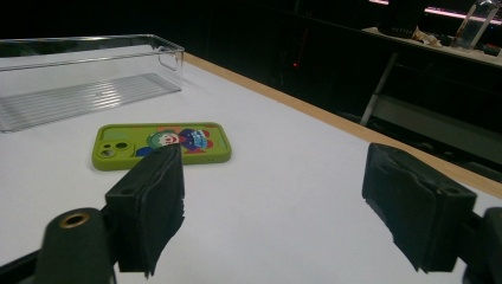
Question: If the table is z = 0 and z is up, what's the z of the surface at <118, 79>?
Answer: 0.8 inches

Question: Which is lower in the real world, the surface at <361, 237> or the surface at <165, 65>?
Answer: the surface at <361, 237>

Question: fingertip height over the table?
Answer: 5.0 inches

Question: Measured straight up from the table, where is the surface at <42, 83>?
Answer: 0.7 inches

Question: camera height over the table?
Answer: 7.5 inches

